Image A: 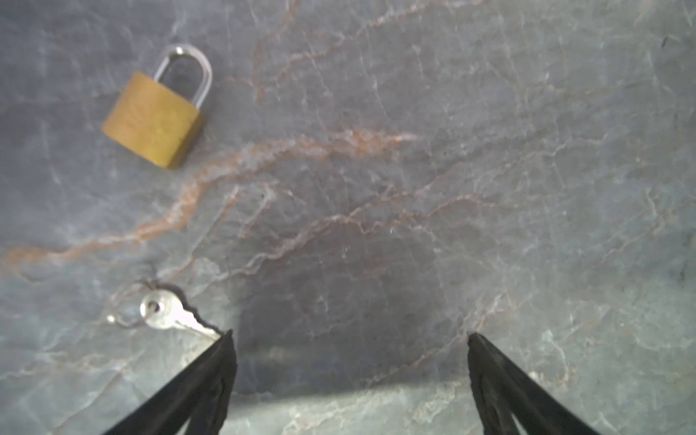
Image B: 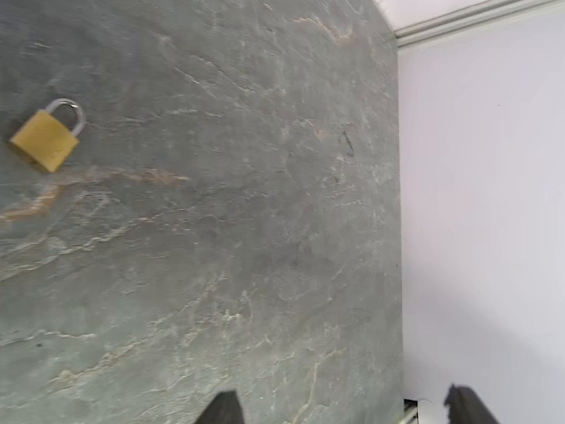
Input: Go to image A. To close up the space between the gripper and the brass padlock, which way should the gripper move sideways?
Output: left
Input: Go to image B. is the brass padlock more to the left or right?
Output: left
